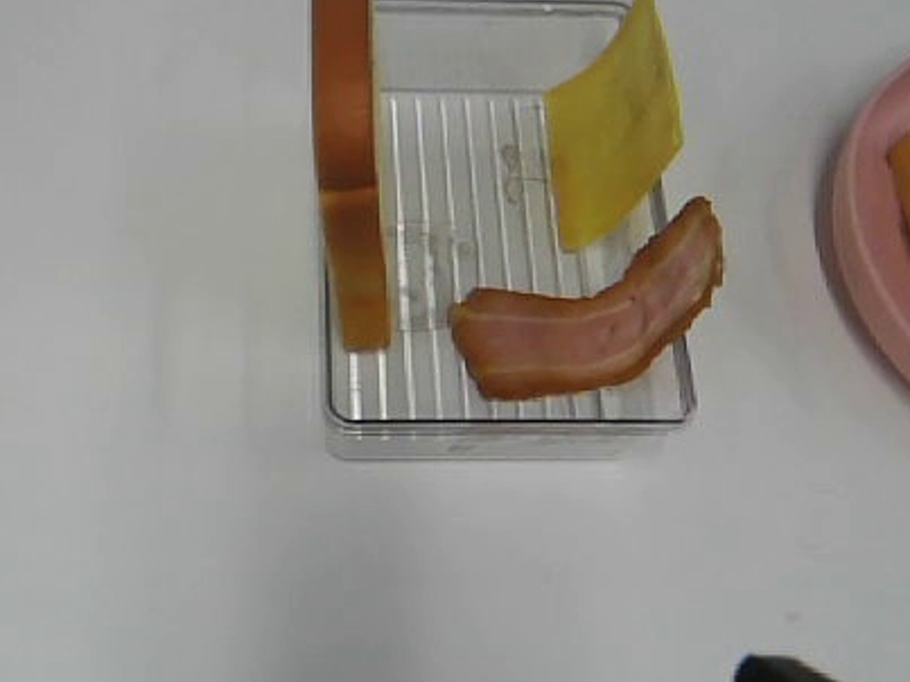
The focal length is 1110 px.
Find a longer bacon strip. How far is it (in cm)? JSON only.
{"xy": [525, 342], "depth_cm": 45.0}
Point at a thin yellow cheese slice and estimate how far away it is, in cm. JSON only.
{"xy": [615, 125], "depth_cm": 45.6}
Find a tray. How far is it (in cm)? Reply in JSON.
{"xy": [470, 59], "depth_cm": 48.4}
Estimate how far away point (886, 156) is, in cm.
49.6
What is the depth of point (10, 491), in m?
0.417
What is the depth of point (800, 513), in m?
0.441
